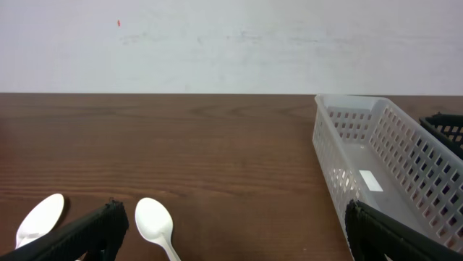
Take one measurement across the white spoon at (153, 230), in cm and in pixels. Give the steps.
Physical size ≈ 3.4 cm
Edge pixels: (141, 233), (172, 227)
Apparent size = √((172 - 141)² + (233 - 227)²) = 32 px
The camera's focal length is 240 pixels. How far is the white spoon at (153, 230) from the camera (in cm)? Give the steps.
Distance from the camera = focal length × physical size / apparent size = 240 × 3.4 / 32 = 25.5 cm
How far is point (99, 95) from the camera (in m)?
0.58
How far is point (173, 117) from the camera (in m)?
0.50
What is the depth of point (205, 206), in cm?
30.6
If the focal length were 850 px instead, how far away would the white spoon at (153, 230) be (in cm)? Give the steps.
Distance from the camera = focal length × physical size / apparent size = 850 × 3.4 / 32 = 90.3 cm
